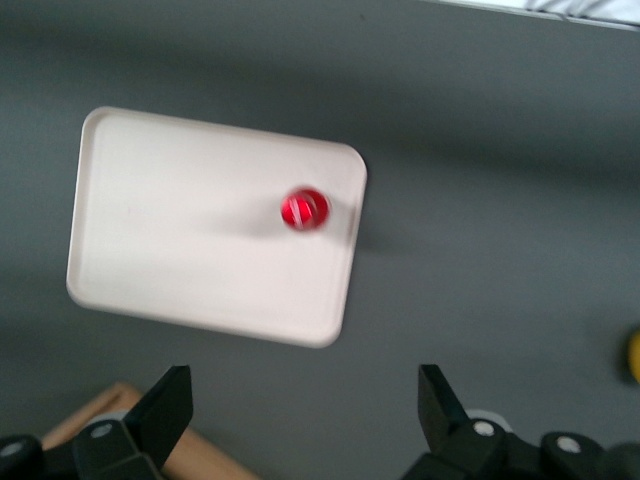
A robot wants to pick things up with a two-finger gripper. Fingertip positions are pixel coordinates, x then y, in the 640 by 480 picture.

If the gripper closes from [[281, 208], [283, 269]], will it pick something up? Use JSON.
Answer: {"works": false, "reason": "finger_hits_object"}

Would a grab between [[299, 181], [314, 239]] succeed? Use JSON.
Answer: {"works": true}

